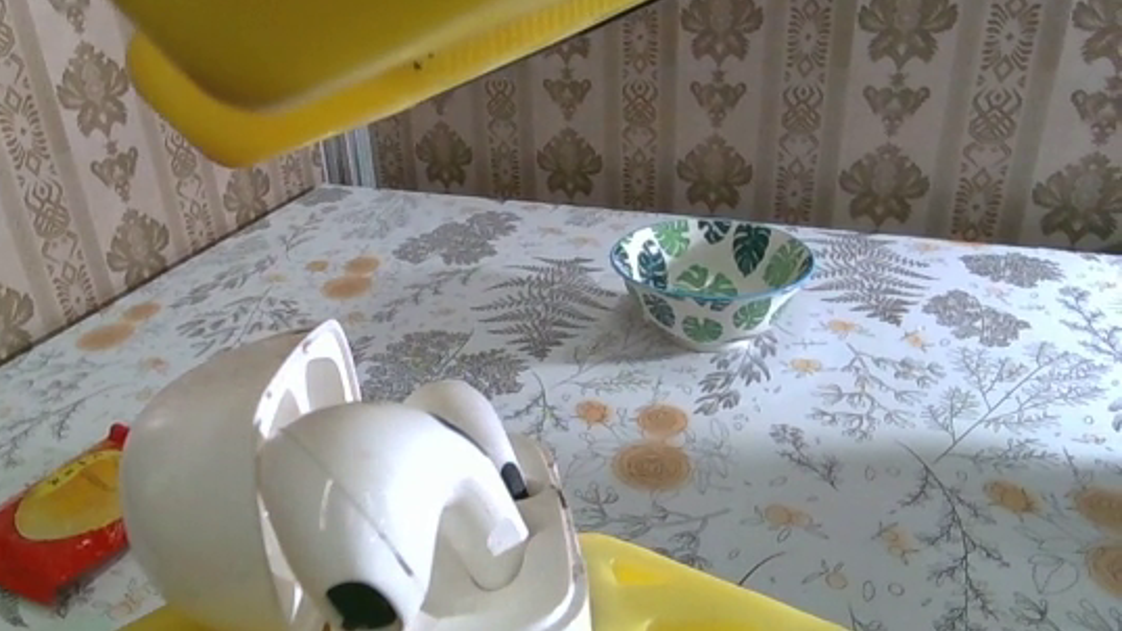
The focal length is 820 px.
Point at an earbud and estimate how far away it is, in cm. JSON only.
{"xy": [362, 479], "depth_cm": 6.4}
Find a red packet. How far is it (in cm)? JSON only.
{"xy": [32, 546], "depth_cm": 37.6}
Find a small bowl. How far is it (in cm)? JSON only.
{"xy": [684, 260], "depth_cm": 56.0}
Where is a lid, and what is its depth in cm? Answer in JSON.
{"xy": [195, 519], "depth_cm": 7.0}
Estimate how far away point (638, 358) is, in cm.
51.1
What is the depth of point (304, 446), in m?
0.067
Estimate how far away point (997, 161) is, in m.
0.638
